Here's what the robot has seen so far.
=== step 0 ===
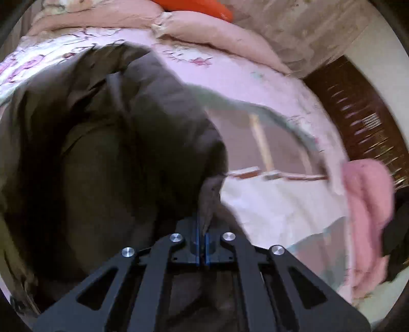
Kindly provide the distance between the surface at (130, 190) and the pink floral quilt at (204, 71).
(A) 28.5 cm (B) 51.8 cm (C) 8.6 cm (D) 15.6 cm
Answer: A
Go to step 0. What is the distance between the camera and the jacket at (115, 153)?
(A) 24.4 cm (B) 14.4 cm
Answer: B
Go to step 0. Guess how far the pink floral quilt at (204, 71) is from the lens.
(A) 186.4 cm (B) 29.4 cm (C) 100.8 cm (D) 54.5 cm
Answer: B
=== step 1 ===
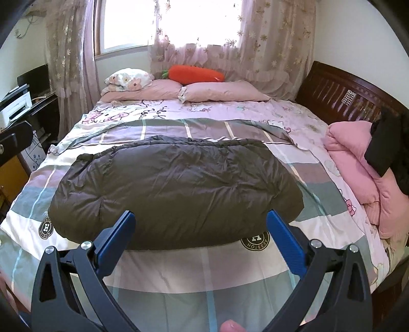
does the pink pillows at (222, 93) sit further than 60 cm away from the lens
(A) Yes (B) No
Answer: A
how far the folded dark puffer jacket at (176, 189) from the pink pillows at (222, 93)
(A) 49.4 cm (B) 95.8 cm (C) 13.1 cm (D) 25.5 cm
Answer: B
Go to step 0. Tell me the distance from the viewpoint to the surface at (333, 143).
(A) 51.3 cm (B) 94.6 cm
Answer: A
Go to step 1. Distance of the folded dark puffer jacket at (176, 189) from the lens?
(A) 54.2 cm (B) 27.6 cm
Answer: B
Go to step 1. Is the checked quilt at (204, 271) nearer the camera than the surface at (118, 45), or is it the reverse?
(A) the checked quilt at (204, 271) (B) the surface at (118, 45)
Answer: A
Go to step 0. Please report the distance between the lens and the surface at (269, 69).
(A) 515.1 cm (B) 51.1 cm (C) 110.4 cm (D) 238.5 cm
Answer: B
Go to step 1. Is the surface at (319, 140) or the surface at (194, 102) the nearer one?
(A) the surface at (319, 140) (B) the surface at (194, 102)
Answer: A
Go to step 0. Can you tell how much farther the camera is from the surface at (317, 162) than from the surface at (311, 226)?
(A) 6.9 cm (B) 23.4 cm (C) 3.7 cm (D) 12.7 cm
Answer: D
